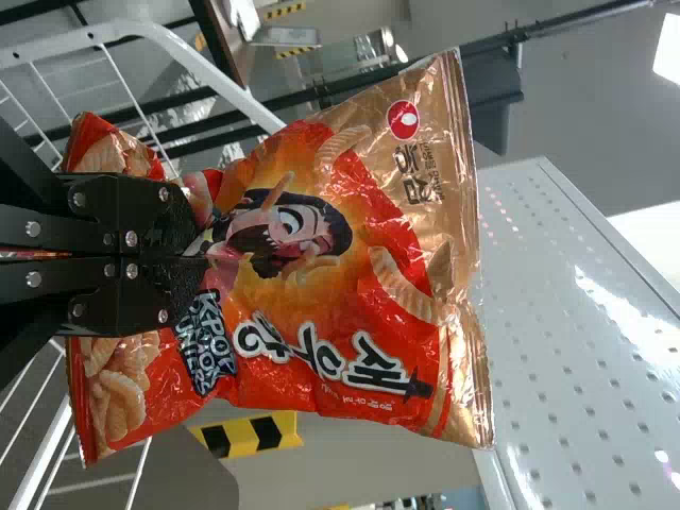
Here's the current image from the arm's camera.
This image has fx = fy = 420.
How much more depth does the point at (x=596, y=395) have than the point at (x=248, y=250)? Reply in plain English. About 12.0 centimeters further away.
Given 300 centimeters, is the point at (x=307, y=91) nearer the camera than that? yes
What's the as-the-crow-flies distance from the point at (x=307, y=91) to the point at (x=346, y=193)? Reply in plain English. They're about 160.5 centimeters apart.
